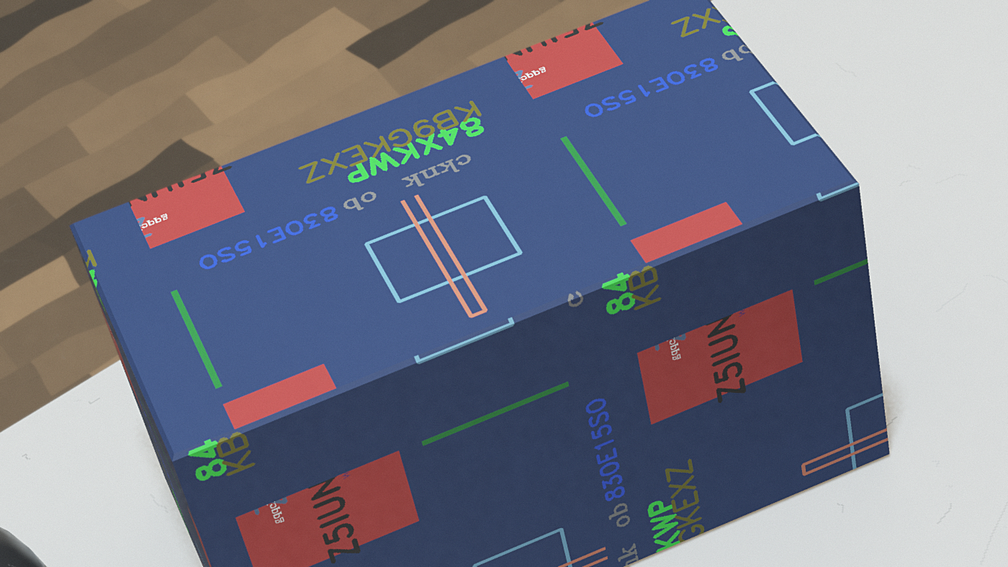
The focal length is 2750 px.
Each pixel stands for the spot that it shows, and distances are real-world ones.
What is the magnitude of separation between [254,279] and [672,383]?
0.08m

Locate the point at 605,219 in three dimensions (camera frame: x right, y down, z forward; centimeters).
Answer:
(1.8, -1.1, 48.2)

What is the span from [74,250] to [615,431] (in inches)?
50.77

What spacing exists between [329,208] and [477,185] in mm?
27

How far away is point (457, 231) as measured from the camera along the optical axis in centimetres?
48.6

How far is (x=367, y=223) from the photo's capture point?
1.614 feet

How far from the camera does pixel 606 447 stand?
49.5 cm

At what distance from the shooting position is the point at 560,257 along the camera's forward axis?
1.564 feet

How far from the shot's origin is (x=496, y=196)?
19.34 inches

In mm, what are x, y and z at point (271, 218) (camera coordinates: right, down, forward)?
(-42, -12, 498)

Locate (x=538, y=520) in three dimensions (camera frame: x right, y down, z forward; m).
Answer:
(0.006, 0.043, 0.500)

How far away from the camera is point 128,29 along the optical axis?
1911 millimetres

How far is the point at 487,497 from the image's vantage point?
0.49 metres

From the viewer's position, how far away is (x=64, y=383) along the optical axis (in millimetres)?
1658

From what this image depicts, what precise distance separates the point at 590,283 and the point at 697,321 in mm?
25

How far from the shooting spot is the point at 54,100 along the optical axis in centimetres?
186.6

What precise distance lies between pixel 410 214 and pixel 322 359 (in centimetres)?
3.7

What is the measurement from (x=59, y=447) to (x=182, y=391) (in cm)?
10.6
